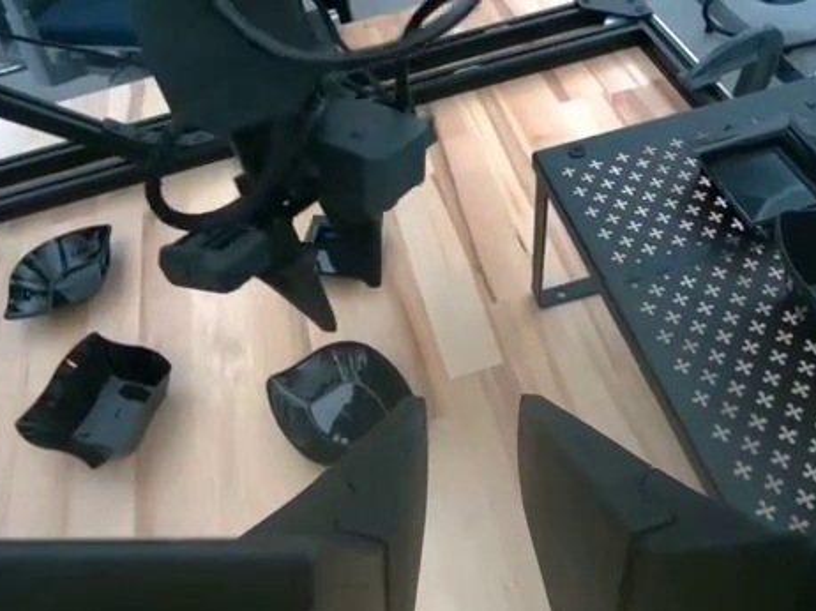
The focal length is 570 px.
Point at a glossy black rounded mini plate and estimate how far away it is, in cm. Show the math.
Location: (59, 274)
Edges: (9, 287), (109, 257)
Span in the image = √((109 − 9)² + (287 − 257)²) = 104 px
Actual span ≈ 8.6 cm
Depth = focal length × actual span / span in the image = 570 × 8.6 / 104 = 47.1 cm
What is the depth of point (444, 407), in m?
0.396
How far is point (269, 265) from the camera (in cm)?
29.1
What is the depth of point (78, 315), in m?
0.484
